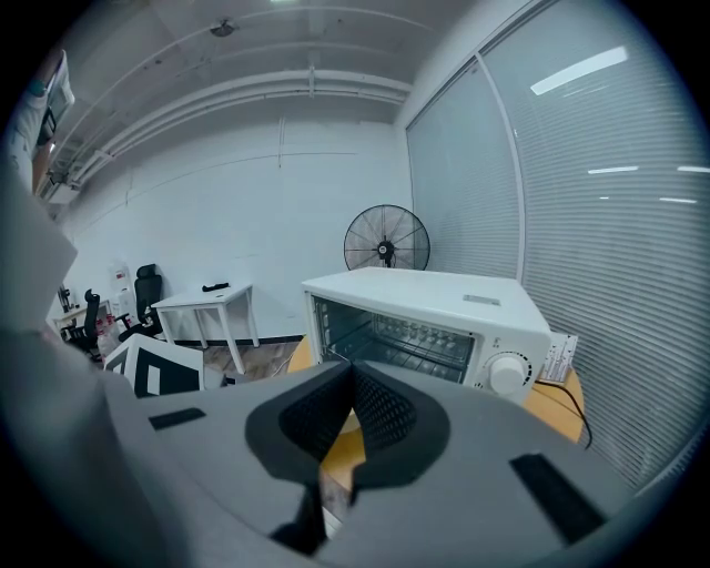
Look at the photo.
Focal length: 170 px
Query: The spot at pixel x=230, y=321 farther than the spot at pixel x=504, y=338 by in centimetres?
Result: About 155 centimetres.
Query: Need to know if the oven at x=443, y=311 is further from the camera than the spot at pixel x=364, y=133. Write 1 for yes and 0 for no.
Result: 0
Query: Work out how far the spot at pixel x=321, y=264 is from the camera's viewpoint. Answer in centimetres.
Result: Looks like 177 centimetres.
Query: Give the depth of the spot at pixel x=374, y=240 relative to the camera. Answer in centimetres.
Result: I'd estimate 168 centimetres.
